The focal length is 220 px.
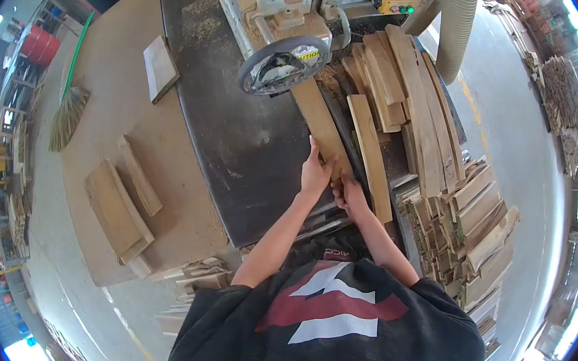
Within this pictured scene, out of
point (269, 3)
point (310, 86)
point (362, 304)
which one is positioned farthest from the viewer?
point (310, 86)

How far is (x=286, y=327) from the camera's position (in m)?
0.23

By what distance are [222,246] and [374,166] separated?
48.9cm

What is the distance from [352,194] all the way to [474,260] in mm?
719

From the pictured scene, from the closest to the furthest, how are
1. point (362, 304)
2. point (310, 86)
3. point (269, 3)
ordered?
point (362, 304) → point (269, 3) → point (310, 86)

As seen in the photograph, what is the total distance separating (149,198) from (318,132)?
1.847 ft

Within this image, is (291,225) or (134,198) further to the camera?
(134,198)

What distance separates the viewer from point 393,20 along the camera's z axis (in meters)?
0.61

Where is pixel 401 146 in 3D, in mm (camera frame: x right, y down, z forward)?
(346, -103, 598)

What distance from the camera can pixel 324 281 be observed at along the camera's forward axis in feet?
1.10

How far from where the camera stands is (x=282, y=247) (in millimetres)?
450

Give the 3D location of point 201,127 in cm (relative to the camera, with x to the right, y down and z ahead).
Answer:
(-25.9, -15.5, 59.1)

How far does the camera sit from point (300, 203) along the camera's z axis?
0.49 m

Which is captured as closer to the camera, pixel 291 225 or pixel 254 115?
pixel 291 225

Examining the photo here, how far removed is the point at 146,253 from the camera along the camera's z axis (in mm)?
607

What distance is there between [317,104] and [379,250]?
0.41 metres

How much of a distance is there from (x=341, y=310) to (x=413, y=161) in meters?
0.49

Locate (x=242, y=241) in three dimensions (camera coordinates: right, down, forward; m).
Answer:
(-0.136, 0.180, 0.607)

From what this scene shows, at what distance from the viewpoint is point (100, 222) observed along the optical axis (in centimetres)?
50.2

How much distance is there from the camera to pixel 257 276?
0.42 metres

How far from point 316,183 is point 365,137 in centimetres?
17.7

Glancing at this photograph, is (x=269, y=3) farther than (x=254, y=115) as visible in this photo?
No

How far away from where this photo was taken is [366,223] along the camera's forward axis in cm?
48.5
